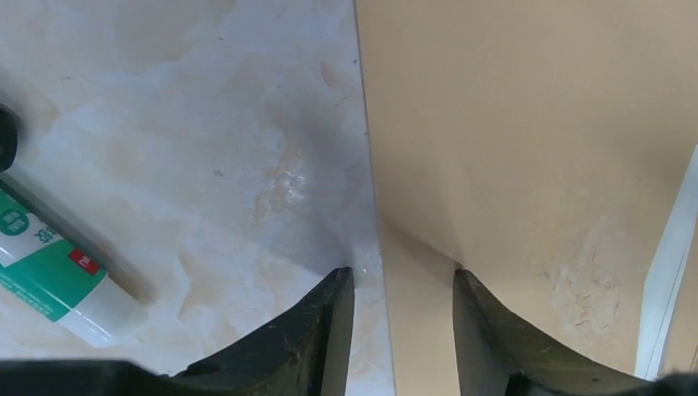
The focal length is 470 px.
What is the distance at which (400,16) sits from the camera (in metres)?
0.11

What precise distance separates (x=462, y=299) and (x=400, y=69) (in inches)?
2.40

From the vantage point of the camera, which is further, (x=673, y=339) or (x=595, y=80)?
(x=673, y=339)

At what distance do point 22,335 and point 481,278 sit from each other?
0.525 ft

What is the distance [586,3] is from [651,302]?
0.10 m

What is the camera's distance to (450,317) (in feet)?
0.51

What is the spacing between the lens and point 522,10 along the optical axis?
111 mm

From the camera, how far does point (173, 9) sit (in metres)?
0.12

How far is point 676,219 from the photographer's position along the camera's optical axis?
13.2cm

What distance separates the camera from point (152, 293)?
0.16 metres

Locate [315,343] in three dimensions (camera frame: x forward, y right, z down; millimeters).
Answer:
(90, -6, 28)

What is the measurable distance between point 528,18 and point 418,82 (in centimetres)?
3.1

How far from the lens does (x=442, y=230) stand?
0.14m

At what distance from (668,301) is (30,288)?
0.20 m

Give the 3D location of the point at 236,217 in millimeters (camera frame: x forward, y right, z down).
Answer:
(144, -33, 6)

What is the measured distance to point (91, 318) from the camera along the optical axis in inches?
5.71

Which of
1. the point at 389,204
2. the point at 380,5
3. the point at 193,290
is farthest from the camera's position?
the point at 193,290

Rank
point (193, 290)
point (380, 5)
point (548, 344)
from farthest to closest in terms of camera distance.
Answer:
point (193, 290), point (380, 5), point (548, 344)

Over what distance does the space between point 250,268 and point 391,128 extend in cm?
6.4

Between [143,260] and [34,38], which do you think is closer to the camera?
[34,38]

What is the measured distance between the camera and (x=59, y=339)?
0.566ft

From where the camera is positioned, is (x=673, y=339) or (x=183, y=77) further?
(x=673, y=339)

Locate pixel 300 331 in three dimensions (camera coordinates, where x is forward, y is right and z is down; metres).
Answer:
(0.092, -0.009, 0.026)
